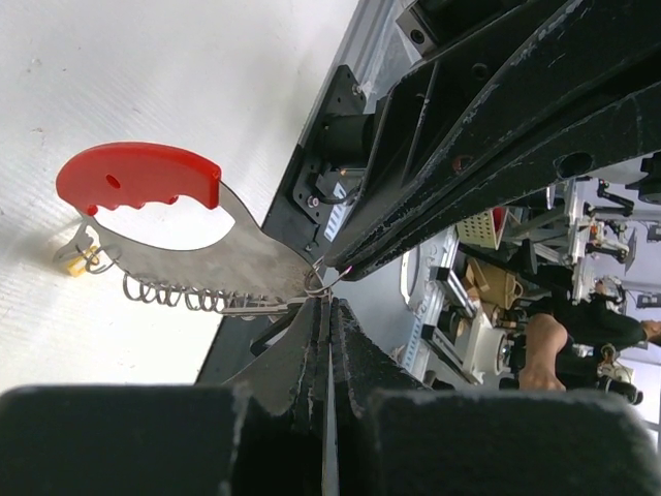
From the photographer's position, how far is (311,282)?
164mm

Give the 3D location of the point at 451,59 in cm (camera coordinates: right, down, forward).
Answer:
(4.3, -6.6, 15.7)

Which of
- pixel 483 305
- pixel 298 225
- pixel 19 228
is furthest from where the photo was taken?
pixel 483 305

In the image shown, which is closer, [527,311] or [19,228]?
[19,228]

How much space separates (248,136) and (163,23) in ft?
0.40

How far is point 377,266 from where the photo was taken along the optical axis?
154 mm

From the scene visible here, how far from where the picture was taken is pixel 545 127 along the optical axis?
128mm

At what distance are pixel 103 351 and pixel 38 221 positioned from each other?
0.11 meters

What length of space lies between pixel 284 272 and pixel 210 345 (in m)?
0.28

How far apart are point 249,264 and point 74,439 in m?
0.15

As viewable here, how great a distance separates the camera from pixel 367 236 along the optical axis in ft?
0.48

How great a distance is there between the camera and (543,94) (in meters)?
0.12

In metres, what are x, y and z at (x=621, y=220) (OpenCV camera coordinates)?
(2.257, -0.211, 3.426)

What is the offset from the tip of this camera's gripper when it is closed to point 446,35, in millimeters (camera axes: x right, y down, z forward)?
(43, -99, 18)

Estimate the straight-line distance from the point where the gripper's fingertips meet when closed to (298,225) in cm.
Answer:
37.2

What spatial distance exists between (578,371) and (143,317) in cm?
100.4

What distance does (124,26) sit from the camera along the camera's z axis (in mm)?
328

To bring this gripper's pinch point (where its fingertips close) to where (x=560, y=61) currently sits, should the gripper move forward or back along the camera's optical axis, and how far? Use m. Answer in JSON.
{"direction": "back", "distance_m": 0.034}

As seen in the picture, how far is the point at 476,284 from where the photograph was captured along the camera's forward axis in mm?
3535

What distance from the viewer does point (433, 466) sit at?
0.03 metres

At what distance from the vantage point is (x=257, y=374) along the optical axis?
0.08 metres

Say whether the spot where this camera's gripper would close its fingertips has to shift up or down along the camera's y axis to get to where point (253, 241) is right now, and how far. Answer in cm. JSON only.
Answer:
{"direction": "up", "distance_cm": 2.2}

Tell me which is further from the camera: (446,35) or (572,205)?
(572,205)

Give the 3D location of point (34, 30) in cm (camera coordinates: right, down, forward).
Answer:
(-18.5, -13.6, 28.0)

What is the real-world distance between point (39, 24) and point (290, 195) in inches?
10.53

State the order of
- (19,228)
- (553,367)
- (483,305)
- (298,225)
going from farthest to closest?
(483,305) > (553,367) > (298,225) > (19,228)

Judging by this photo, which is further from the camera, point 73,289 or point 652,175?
point 652,175
